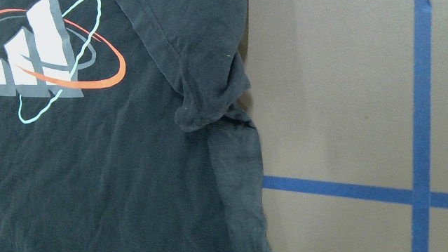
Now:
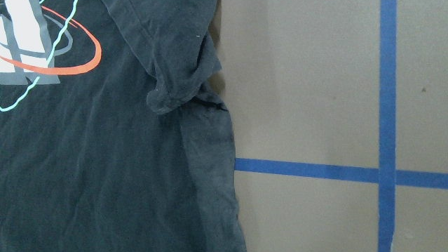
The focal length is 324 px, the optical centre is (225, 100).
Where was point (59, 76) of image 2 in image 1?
[82, 90]
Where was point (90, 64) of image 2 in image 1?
[114, 78]
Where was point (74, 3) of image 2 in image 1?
[97, 17]
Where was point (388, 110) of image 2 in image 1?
[422, 131]
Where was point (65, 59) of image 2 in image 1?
[88, 73]
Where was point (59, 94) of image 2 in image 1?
[82, 107]
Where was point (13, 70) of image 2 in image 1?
[35, 82]
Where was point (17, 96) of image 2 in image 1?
[39, 108]
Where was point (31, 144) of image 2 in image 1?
[54, 157]
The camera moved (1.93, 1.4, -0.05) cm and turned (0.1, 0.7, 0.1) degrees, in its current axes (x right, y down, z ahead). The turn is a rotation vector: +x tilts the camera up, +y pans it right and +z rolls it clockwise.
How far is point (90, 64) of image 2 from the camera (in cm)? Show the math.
Same point in image 1: (114, 78)
Lens distortion: small
With the camera's turn undone = (114, 78) rotated by (-0.1, -0.7, -0.1) degrees = (110, 79)
Disparity in x = 110 - 90 = 20 px
Pixels from centre = 110 - 225 = -115 px
Depth = (focal length · move right - pixels from centre · move ahead) / disparity = (324 · 1.93 - (-115) · (-0.05)) / 20 = (625.32 - 5.75) / 20 = 619.57 / 20 = 31.0 cm
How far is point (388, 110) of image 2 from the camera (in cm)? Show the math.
Same point in image 1: (422, 131)
Lens distortion: small
With the camera's turn undone = (422, 131) rotated by (-0.1, -0.7, -0.1) degrees = (417, 131)
Disparity in x = 417 - 388 = 29 px
Pixels from centre = 417 - 225 = 192 px
Depth = (focal length · move right - pixels from centre · move ahead) / disparity = (324 · 1.93 - 192 · (-0.05)) / 29 = (625.32 - (-9.6)) / 29 = 634.92 / 29 = 21.9 cm
